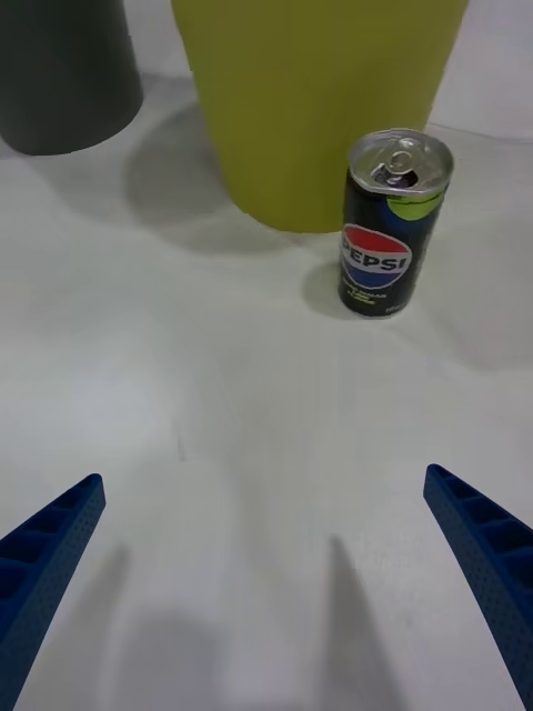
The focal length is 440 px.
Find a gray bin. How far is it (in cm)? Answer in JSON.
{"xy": [60, 72], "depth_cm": 36.2}
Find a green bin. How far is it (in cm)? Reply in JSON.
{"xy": [312, 99], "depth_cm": 24.4}
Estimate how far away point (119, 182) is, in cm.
39.0
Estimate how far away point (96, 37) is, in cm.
36.5
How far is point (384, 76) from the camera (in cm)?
23.5
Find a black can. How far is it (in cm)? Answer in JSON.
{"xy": [389, 226], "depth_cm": 22.4}
